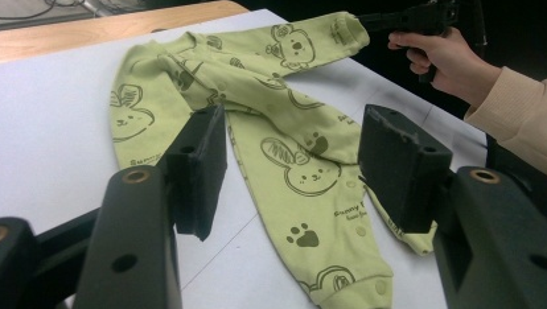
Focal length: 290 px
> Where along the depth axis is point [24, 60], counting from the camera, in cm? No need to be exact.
31 cm
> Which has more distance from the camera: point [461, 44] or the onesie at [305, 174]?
point [461, 44]
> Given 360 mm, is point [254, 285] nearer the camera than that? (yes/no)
yes
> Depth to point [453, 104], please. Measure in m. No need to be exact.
0.57 m
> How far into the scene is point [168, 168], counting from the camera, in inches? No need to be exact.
3 in
